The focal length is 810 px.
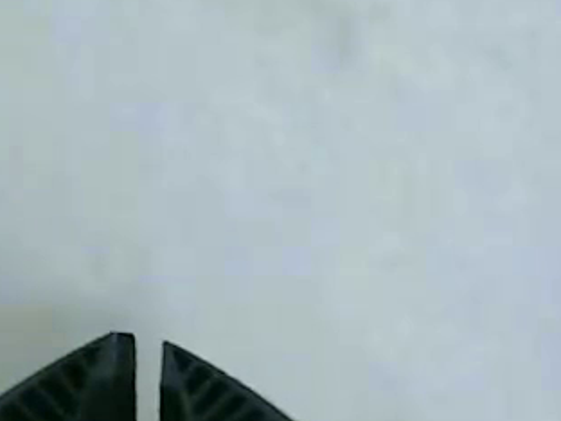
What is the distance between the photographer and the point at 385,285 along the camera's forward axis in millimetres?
142

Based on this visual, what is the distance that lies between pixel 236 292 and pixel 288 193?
0.020m

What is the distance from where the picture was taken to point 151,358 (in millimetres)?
138

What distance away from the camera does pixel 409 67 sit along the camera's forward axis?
14.8cm

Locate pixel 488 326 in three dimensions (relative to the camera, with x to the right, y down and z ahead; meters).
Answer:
(0.035, 0.020, 0.141)

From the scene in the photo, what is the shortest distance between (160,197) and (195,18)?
33 mm

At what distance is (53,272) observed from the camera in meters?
0.137

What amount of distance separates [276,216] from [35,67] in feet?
0.167

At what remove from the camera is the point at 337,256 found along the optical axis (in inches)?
5.59

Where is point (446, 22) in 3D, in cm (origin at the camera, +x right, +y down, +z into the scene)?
(2.9, -3.3, 15.0)

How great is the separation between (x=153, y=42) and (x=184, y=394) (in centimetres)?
6.5

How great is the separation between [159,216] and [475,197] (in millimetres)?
55

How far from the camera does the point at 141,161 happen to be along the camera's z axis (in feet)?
0.465

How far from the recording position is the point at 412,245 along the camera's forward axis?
0.471ft

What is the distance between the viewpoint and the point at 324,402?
0.138m

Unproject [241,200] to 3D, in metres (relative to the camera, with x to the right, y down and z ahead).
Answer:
(-0.007, -0.002, 0.142)

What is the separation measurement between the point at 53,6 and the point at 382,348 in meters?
0.084

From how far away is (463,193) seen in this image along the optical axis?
0.478ft
